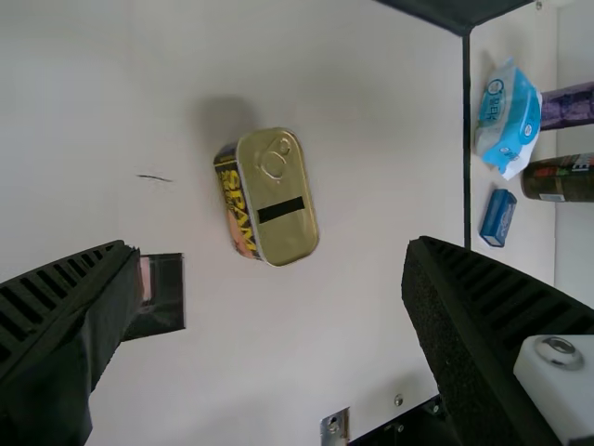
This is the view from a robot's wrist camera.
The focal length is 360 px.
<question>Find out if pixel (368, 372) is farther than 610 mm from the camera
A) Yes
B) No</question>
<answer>B</answer>
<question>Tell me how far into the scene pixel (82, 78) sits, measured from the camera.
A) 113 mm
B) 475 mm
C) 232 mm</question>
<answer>C</answer>
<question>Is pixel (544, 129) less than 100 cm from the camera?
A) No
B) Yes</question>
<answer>B</answer>
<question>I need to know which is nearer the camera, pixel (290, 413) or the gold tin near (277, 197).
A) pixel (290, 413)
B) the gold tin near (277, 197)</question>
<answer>B</answer>
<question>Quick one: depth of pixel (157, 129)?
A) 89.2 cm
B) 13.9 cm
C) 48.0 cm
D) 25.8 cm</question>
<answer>D</answer>
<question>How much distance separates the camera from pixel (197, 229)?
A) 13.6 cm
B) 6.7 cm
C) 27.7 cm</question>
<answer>C</answer>
